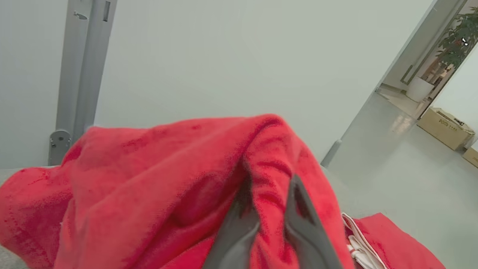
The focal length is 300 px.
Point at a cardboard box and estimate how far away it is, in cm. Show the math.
Location: (450, 129)
Edges: (425, 113), (466, 141)
Apparent size = sqrt((466 - 425)^2 + (141 - 113)^2) = 50 px
True size: about 52.2 cm
Distance = focal length * true size / apparent size = 300 * 52.2 / 50 = 313.2 cm
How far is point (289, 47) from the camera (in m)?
0.75
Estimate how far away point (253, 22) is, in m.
0.65
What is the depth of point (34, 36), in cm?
45.0
